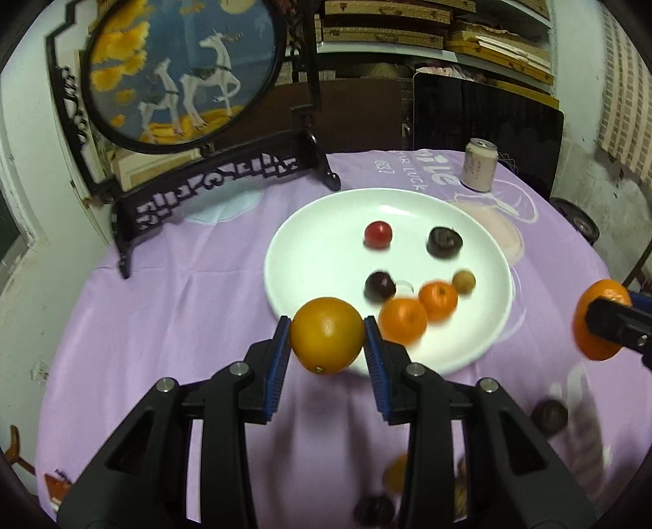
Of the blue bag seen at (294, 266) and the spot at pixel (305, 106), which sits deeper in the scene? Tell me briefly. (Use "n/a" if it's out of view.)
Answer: n/a
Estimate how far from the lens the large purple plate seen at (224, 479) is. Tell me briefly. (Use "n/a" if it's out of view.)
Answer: n/a
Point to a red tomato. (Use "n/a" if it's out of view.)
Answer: (378, 234)
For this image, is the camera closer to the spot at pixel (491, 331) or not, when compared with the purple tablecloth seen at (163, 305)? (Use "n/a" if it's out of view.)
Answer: Yep
